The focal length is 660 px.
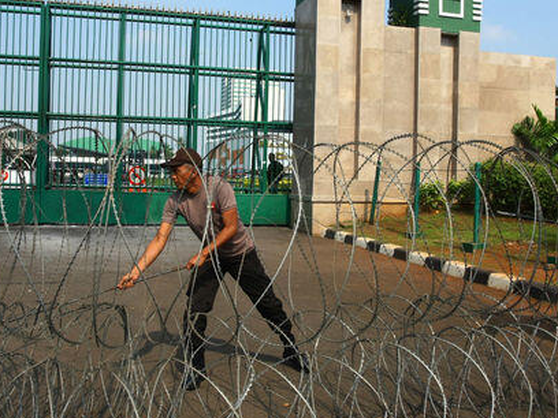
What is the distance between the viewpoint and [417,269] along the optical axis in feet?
32.4

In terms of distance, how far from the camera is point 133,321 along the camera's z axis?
6417 mm

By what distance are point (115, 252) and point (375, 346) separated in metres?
8.43

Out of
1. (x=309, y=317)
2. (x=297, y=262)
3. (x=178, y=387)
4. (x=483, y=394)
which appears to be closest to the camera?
(x=178, y=387)

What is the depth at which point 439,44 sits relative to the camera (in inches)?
582

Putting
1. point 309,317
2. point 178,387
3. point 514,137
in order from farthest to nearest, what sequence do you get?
point 514,137 → point 309,317 → point 178,387

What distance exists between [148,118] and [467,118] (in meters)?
7.11

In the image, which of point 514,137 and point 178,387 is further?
point 514,137

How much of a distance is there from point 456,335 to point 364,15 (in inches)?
384

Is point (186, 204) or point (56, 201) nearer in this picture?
point (186, 204)

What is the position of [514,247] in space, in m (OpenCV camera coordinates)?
(3.98, 0.65, 11.16)

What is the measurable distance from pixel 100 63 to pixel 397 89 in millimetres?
6516

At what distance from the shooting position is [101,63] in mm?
14116

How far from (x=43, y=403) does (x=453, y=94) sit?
12802 mm

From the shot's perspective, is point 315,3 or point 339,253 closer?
point 339,253

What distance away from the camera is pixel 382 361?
4001 mm

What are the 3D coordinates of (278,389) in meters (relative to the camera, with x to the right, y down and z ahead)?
(0.00, 1.23, 4.51)

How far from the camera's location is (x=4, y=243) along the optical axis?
1269 cm

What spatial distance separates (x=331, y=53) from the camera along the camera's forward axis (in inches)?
550

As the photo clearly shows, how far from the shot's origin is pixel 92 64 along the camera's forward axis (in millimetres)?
14138

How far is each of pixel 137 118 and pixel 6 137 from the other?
9.54 m

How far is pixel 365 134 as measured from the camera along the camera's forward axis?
558 inches

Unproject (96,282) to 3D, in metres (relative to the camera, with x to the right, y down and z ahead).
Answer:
(-1.01, 0.40, 3.63)
